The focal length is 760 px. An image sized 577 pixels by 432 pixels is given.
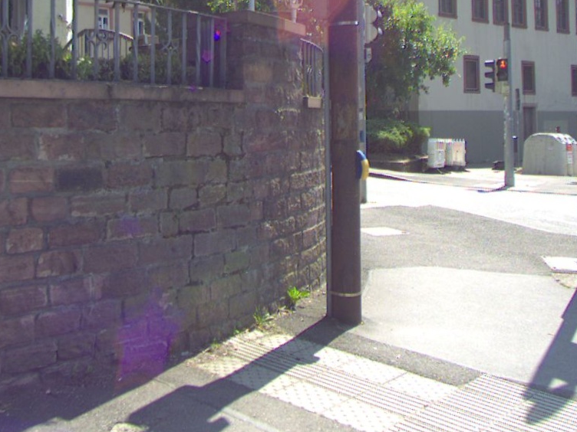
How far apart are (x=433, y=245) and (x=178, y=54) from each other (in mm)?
4741

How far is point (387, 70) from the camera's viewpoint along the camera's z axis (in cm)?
2894

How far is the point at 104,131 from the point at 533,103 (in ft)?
131

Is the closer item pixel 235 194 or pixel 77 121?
pixel 77 121

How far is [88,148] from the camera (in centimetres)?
387

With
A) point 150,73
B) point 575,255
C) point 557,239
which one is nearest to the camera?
point 150,73

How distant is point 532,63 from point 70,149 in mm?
40392

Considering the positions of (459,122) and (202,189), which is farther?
(459,122)

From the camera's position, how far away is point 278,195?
530 centimetres

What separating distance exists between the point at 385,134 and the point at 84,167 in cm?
2131

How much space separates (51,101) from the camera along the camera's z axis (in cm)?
365

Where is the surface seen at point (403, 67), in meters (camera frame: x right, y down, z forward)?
(3.99, -5.06, 27.31)

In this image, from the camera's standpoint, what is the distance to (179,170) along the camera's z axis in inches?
171

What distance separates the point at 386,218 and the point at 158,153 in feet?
22.6

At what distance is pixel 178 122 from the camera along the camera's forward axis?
433 cm

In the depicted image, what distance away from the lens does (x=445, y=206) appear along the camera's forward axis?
41.7 feet

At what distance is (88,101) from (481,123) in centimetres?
3520

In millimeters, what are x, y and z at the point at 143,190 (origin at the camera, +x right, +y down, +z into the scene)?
(-804, -131, 4153)

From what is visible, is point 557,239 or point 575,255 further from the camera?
point 557,239

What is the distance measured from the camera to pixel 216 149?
4618mm

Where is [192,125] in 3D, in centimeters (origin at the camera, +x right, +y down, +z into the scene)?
(-56, -51, 442)

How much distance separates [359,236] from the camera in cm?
902

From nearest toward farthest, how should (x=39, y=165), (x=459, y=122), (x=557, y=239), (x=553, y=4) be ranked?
(x=39, y=165) → (x=557, y=239) → (x=459, y=122) → (x=553, y=4)
